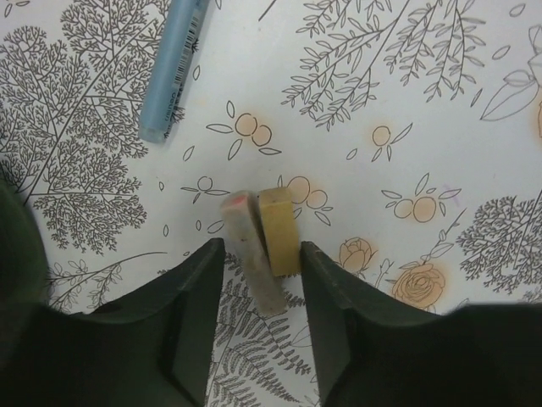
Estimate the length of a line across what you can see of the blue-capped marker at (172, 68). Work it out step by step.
True size: about 1.2 cm
Edge pixels: (154, 63), (185, 72)
Size in pixels = sqrt((185 - 154)^2 + (72 - 63)^2) = 32 px
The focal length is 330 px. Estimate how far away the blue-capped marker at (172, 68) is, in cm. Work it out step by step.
Depth = focal length * true size / size in pixels = 330 * 1.2 / 32 = 12.4 cm
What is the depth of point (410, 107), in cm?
14.0
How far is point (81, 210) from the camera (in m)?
0.15
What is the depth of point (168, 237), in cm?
15.6
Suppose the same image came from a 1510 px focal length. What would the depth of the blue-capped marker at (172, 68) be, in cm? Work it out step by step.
Depth = focal length * true size / size in pixels = 1510 * 1.2 / 32 = 56.6 cm
